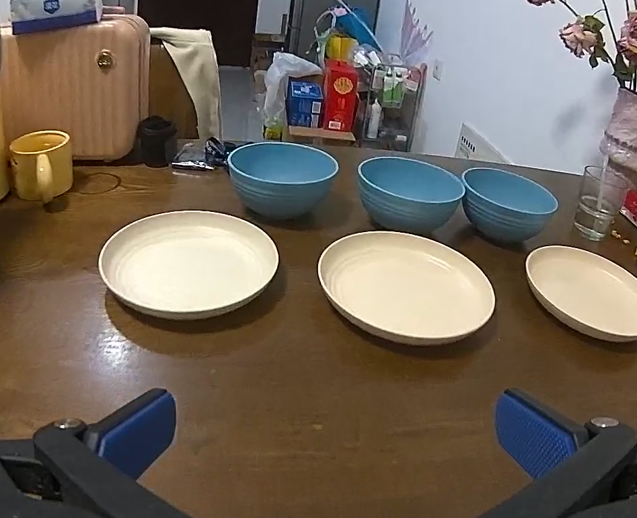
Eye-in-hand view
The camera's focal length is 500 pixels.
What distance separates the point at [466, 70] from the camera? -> 181.5 centimetres
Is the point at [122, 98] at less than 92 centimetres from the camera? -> Yes
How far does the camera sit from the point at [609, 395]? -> 45.0 centimetres
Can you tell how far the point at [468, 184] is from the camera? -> 73.3 centimetres
